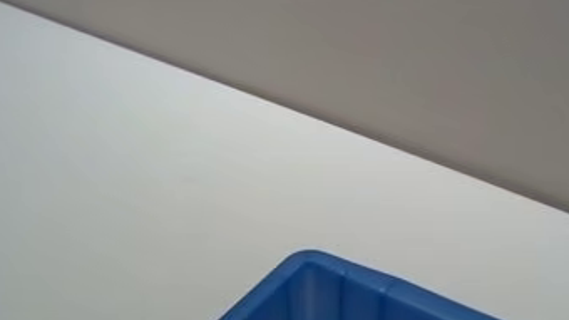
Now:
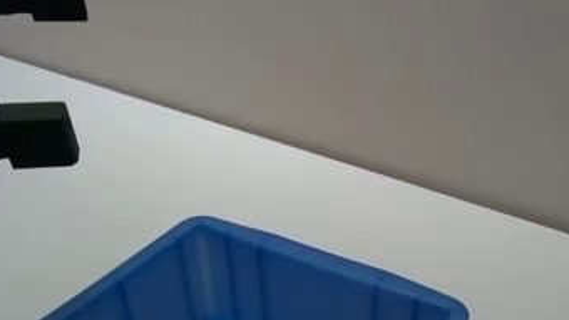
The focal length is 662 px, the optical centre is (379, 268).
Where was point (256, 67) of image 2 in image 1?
[347, 54]
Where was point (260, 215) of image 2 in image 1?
[354, 228]
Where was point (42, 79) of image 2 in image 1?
[104, 55]
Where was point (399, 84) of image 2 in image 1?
[516, 83]
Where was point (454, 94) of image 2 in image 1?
out of view
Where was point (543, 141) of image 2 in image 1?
out of view
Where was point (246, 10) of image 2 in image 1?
out of view
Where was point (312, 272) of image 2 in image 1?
out of view
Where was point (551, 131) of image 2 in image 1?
out of view
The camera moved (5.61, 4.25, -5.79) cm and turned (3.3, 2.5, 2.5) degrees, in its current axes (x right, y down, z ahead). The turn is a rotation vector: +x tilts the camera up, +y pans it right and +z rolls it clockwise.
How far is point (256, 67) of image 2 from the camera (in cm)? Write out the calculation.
In image 1: (347, 54)
Lens distortion: small
Without the rotation = (347, 54) rotated by (-3.3, -2.5, -2.5) degrees = (310, 97)
Parallax in x = 310 - 256 = 54 px
Pixels from centre = 310 - 379 = -69 px
Depth = (focal length × move right - pixels from centre × move ahead) / parallax = (662 × 5.61 - (-69) × (-5.79)) / 54 = (3713.82 - 399.51) / 54 = 3314.31 / 54 = 61.4 cm
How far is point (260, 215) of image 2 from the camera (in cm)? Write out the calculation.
In image 1: (354, 228)
Lens distortion: small
Without the rotation = (354, 228) rotated by (-3.3, -2.5, -2.5) degrees = (324, 268)
Parallax in x = 324 - 260 = 64 px
Pixels from centre = 324 - 379 = -55 px
Depth = (focal length × move right - pixels from centre × move ahead) / parallax = (662 × 5.61 - (-55) × (-5.79)) / 64 = (3713.82 - 318.45) / 64 = 3395.37 / 64 = 53.1 cm
